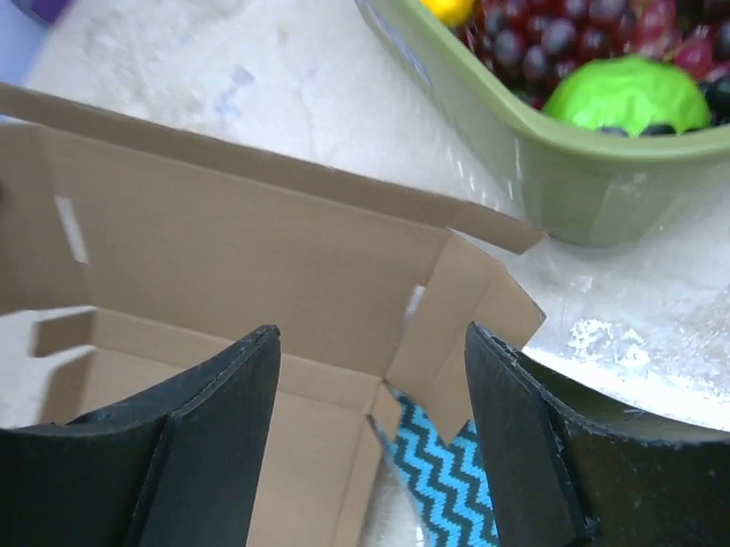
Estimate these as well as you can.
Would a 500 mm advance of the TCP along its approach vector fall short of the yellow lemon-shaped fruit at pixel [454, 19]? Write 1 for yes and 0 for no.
0

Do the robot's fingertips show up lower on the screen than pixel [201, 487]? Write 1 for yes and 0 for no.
0

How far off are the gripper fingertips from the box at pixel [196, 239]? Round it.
About 0.14 m

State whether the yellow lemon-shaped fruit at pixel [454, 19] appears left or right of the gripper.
Right

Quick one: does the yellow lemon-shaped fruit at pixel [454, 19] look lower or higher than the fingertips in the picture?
Higher

